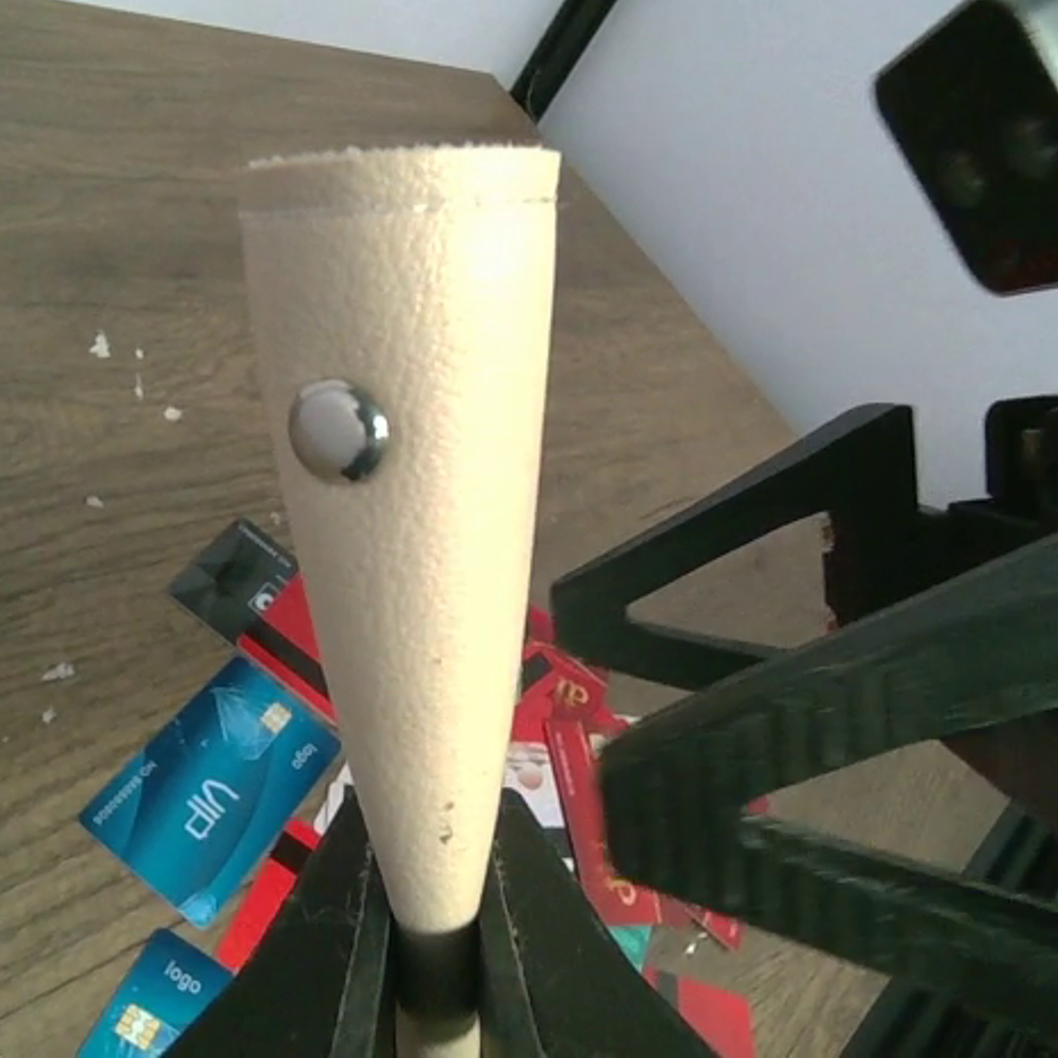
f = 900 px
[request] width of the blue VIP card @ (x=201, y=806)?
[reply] 0.054 m
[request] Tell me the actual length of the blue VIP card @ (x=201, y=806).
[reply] 0.084 m
